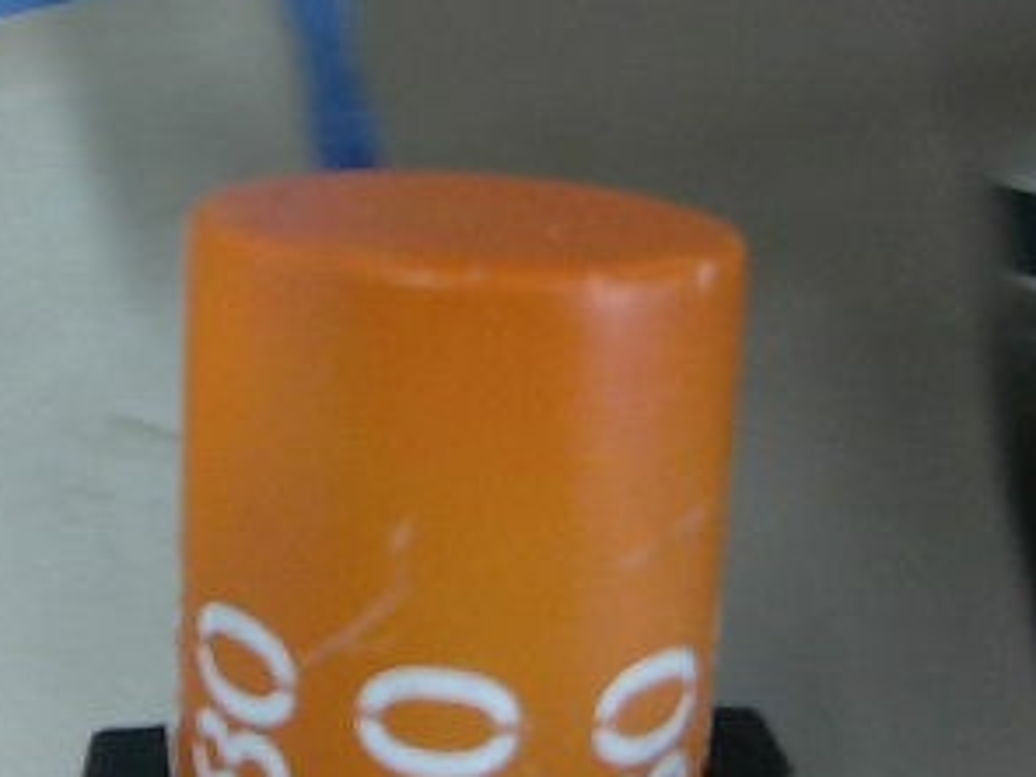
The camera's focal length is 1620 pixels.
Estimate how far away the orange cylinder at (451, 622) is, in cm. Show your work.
Real span ≈ 4.3 cm
Endpoints: (184, 614), (719, 631)
Span in the image = √((719 - 184)² + (631 - 614)²) = 535 px
Depth = focal length × real span / span in the image = 1620 × 4.3 / 535 = 13.0 cm
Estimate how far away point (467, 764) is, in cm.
12.2
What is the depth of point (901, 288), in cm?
25.9
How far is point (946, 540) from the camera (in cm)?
26.8
